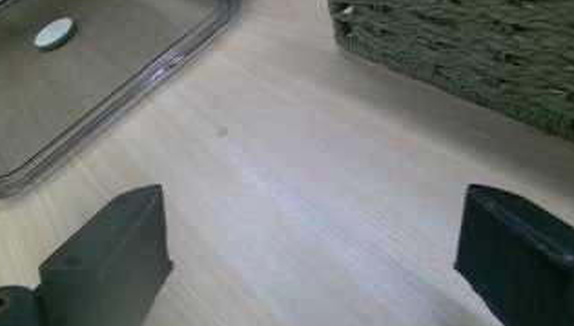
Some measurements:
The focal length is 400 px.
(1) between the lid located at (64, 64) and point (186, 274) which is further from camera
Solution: the lid located at (64, 64)
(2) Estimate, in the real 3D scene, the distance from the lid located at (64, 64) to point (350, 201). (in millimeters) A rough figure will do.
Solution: roughly 252 millimetres
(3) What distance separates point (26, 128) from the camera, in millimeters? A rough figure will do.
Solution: roughly 258 millimetres
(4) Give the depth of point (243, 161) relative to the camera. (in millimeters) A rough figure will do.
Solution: roughly 188 millimetres
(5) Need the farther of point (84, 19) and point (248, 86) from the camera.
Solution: point (84, 19)
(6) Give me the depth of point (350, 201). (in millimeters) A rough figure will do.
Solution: roughly 159 millimetres
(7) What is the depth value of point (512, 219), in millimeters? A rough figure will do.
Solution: roughly 76 millimetres
